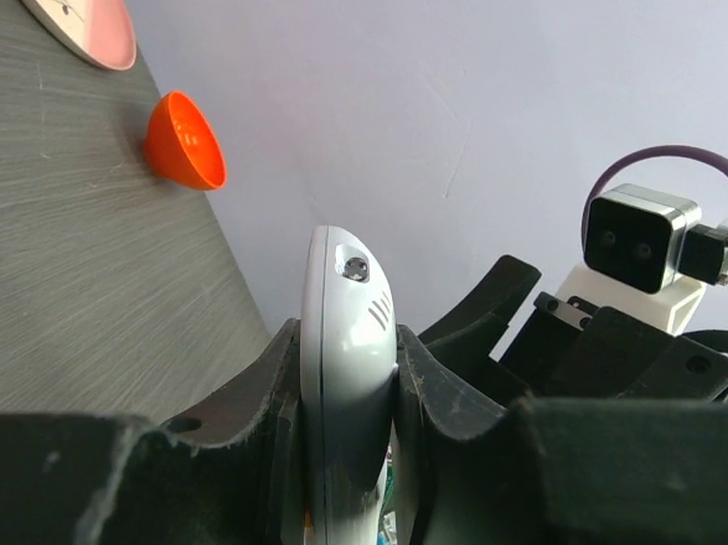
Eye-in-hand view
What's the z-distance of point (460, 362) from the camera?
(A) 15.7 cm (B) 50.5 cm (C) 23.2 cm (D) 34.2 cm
(C)

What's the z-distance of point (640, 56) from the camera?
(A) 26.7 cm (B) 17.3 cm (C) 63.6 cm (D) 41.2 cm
(C)

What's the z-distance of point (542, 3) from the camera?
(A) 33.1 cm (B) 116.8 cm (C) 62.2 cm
(C)

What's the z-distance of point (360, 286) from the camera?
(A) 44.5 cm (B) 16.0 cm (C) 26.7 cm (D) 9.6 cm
(D)

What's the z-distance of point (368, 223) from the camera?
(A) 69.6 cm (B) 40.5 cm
(A)

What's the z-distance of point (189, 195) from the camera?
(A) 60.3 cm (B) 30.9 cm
(A)

